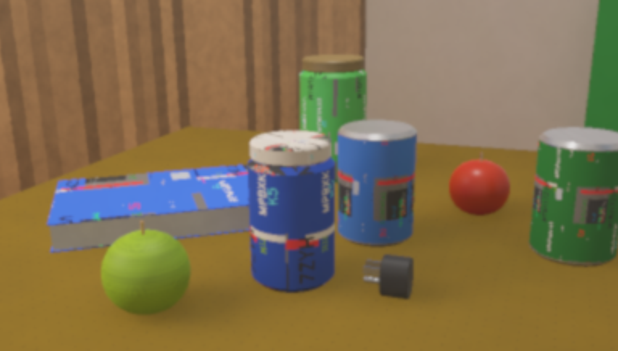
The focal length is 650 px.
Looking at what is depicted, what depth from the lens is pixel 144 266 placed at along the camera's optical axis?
0.467 meters

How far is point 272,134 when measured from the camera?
1.788ft

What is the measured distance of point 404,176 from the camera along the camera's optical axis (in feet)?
2.002

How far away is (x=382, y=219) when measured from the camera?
2.014 ft

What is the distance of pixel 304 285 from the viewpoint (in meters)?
0.526

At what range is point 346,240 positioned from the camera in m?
0.642

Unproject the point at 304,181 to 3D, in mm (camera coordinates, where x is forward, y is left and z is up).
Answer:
(502, 3, -5)

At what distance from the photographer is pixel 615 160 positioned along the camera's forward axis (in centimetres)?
55.1

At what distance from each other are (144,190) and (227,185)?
9.2cm

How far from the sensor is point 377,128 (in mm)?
622

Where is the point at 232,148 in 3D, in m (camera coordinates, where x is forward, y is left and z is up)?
(1.008, 0.119, 0.041)

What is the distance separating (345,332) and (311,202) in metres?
0.103

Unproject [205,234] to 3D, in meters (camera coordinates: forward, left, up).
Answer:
(0.658, 0.106, -0.060)

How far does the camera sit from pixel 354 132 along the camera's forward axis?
0.604m

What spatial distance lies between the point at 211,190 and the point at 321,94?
0.621 ft
